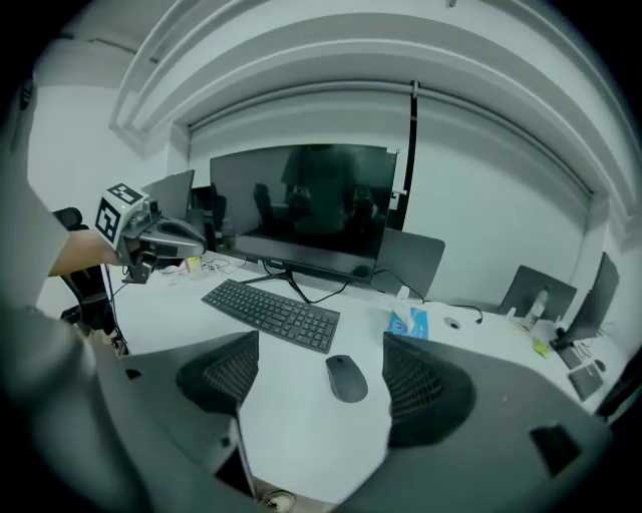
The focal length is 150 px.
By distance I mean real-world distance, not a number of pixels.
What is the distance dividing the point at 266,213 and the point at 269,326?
321mm

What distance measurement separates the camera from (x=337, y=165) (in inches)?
13.18

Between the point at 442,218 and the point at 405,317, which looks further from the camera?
the point at 442,218

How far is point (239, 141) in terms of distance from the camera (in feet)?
2.600

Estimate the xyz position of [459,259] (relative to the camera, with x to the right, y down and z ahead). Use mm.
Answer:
(739, -3, 640)

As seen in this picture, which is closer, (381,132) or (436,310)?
(436,310)

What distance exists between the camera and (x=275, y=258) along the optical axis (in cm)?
48.8

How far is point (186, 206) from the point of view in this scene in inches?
18.91

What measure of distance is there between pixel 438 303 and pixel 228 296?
77.5 cm

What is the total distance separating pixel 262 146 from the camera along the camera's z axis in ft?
2.513

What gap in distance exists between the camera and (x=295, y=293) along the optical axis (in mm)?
515

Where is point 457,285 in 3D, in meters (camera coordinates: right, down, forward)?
(0.777, 0.145, 0.682)

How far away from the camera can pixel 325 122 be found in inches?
24.89

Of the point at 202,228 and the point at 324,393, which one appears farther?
the point at 202,228

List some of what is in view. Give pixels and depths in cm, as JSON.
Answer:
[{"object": "dark grey computer mouse", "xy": [345, 379], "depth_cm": 23.0}, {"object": "black keyboard", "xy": [270, 313], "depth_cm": 38.7}, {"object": "blue tissue pack", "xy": [409, 324], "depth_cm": 31.0}]

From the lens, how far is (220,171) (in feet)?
1.407

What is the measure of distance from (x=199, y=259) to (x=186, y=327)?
284mm

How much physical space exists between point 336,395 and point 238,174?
24.66 inches
